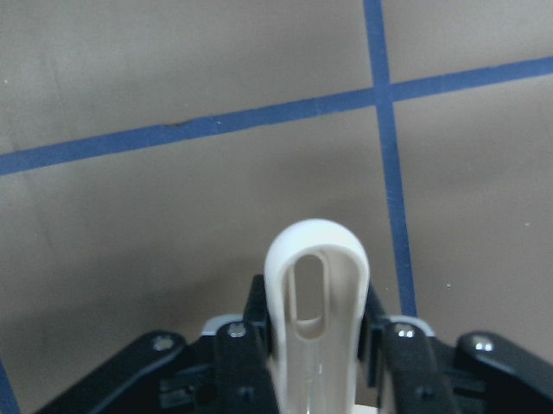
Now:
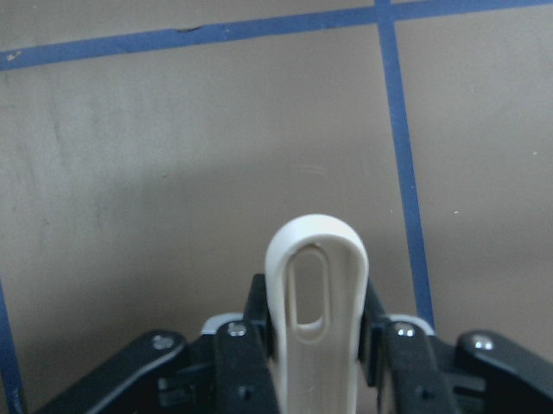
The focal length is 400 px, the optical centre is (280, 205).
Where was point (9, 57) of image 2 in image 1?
out of view
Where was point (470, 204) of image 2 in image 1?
[463, 279]
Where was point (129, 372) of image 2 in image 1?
on the gripper
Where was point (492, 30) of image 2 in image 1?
[494, 105]
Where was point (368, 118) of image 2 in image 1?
[366, 204]
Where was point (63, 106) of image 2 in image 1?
[52, 213]
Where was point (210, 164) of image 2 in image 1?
[209, 260]
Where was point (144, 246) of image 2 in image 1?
hidden
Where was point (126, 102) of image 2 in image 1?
[118, 204]
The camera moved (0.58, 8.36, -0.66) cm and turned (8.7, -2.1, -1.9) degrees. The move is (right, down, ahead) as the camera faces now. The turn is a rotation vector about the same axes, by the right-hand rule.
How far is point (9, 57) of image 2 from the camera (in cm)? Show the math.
In image 1: out of view, so can't triangulate
Depth ≈ 20.7 cm
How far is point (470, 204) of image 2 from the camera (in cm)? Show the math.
In image 1: (463, 279)
Lens distortion: small
With the camera's turn undone = (463, 279) rotated by (-8.7, 2.1, 1.9) degrees = (486, 353)
Disparity in y = 353 − 204 = 149 px
Pixels from centre = 353 − 205 = 148 px
Depth = (focal length × move down − pixels from centre × move ahead) / disparity = (400 × 8.36 − 148 × (-0.66)) / 149 = (3344 − (-97.68)) / 149 = 3441.68 / 149 = 23.1 cm
